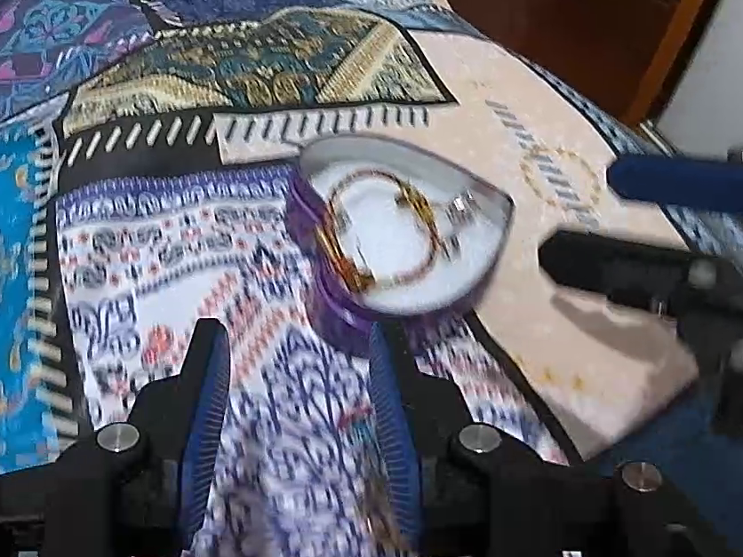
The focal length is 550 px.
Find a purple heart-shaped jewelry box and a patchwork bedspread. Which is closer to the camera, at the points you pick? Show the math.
Purple heart-shaped jewelry box: pixel (342, 316), depth ~ 19.3 cm
Patchwork bedspread: pixel (66, 80), depth ~ 36.7 cm
Comparison: 19.3 < 36.7
Closer to the camera: purple heart-shaped jewelry box
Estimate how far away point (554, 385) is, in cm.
19.6
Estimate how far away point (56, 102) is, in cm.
33.8
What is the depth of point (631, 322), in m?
0.23
